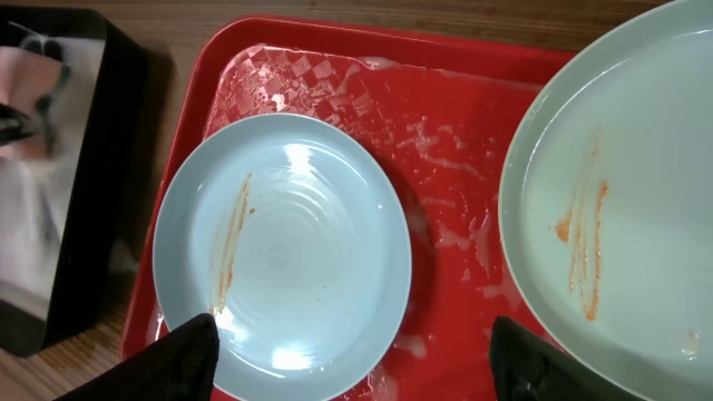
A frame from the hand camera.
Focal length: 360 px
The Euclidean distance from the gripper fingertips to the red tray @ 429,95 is 17.0 centimeters.
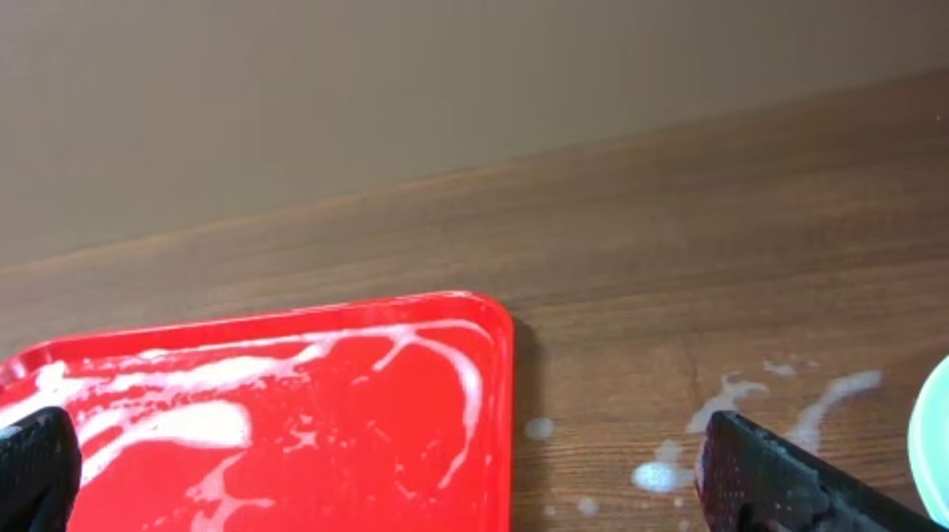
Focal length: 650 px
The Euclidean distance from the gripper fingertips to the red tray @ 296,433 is 29.5 centimeters.
